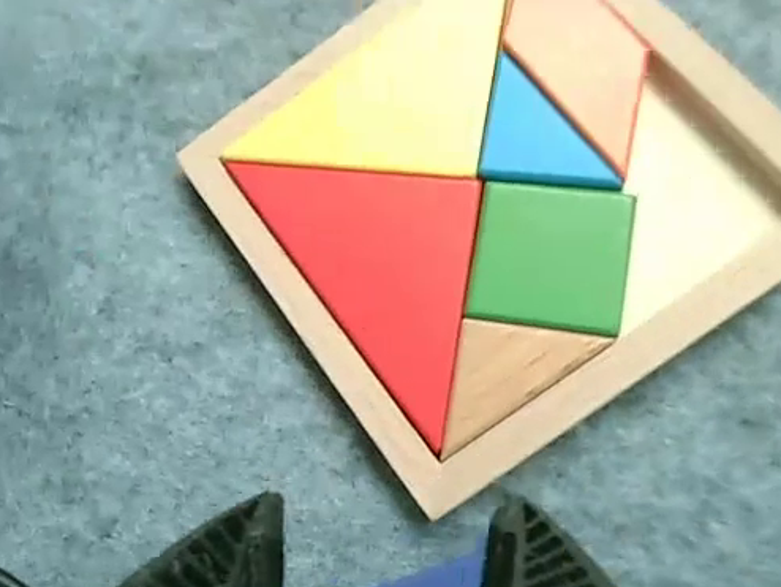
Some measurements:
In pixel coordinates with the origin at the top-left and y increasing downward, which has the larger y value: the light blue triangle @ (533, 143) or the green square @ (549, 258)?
The green square
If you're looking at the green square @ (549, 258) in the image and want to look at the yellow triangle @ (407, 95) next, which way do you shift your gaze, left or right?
Left
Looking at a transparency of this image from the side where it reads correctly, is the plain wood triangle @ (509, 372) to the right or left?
Right
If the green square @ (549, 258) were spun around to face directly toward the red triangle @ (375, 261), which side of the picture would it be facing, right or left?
Left
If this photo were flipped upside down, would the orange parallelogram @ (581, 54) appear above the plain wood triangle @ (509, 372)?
No
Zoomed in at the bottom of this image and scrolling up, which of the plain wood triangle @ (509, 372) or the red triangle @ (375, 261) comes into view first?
The plain wood triangle
